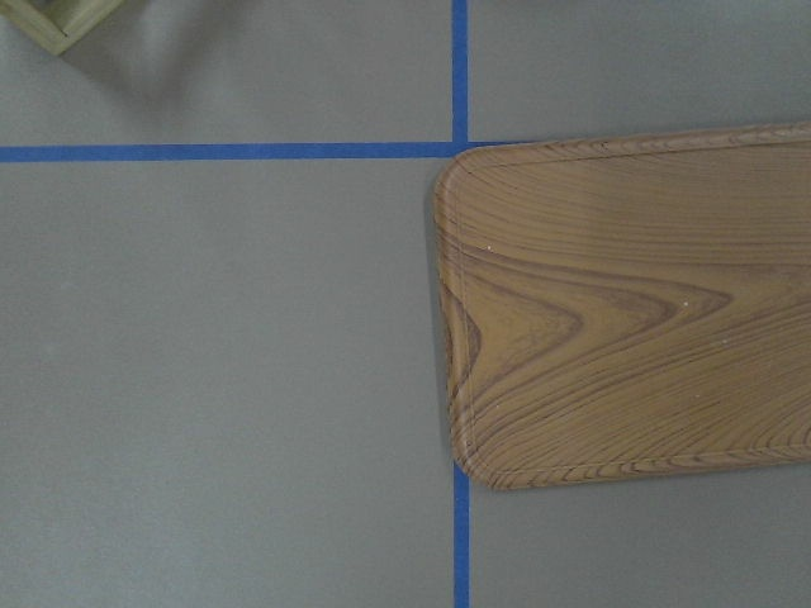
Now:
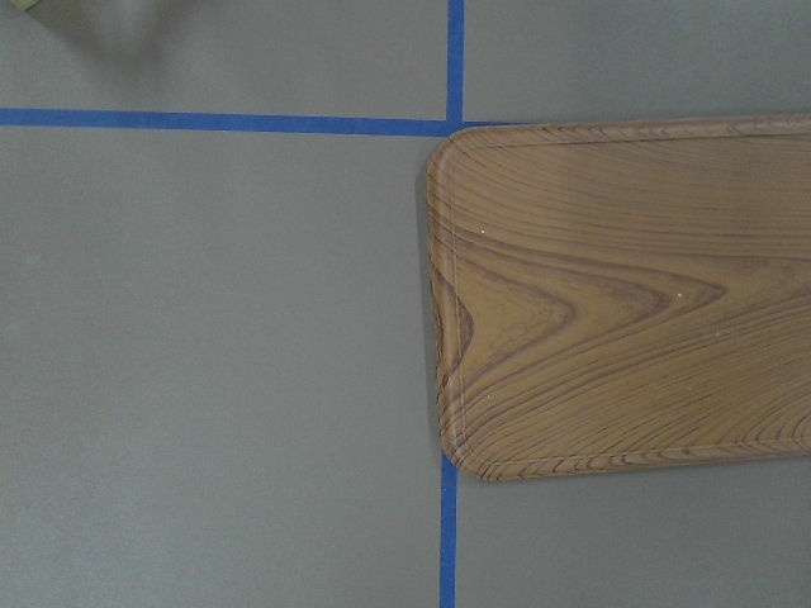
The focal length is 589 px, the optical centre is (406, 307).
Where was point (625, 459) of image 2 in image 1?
[635, 466]
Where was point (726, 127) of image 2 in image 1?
[726, 138]
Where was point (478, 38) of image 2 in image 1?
[479, 63]
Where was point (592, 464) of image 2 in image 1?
[602, 472]
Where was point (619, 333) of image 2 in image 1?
[625, 343]
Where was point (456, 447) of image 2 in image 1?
[467, 457]
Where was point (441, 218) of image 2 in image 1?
[449, 236]
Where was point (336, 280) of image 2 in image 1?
[349, 297]
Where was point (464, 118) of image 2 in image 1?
[469, 139]
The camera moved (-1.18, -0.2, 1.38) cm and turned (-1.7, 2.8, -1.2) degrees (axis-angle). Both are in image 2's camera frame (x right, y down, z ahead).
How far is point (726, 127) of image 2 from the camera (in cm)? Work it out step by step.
Match in image 1: (726, 138)
Lens distortion: small
With the camera's turn undone = (726, 138) rotated by (1.7, -2.8, 1.2) degrees = (696, 130)
Shift in x = 696 - 726 = -30 px
Pixels from centre = 696 - 406 = 290 px
Depth = (focal length * move right - pixels from centre * move ahead) / shift = (589 * (-1.18) - 290 * 1.38) / (-30) = (-695.02 - 400.2) / (-30) = -1095.22 / (-30) = 36.5 cm
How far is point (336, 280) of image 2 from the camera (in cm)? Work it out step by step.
Match in image 1: (349, 297)
Lens distortion: small
With the camera's turn undone = (349, 297) rotated by (1.7, -2.8, 1.2) degrees = (320, 278)
Shift in x = 320 - 336 = -16 px
Pixels from centre = 320 - 406 = -86 px
Depth = (focal length * move right - pixels from centre * move ahead) / shift = (589 * (-1.18) - (-86) * 1.38) / (-16) = (-695.02 - (-118.68)) / (-16) = -576.34 / (-16) = 36.0 cm
